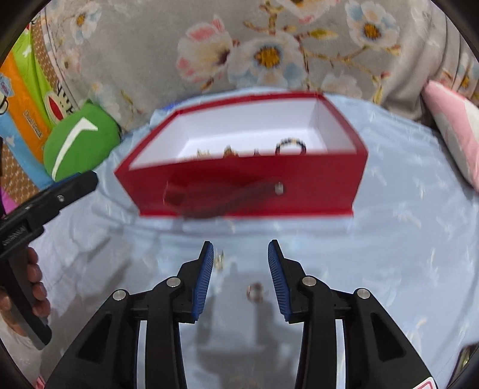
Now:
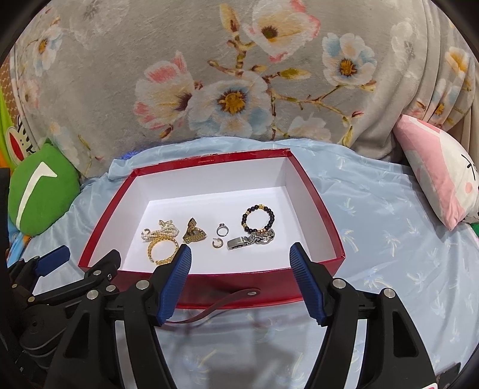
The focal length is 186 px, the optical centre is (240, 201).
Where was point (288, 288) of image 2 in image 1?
[315, 189]
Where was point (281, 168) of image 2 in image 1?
[314, 111]
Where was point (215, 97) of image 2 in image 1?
[252, 53]
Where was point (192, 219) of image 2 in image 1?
[228, 146]
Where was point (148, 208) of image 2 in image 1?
[187, 145]
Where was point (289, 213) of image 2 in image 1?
[320, 147]
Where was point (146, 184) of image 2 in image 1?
[186, 121]
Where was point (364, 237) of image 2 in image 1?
[393, 176]
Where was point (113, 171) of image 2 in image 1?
[154, 121]
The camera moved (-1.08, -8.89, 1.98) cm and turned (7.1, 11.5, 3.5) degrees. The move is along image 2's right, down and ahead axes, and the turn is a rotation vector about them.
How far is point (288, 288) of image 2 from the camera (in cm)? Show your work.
Same point in image 1: (315, 189)
Lens distortion: too large to triangulate
Estimated depth ~ 18.6 cm
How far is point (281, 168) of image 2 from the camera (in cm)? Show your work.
Same point in image 1: (314, 111)
Lens distortion: too large to triangulate
Estimated depth ~ 36.8 cm
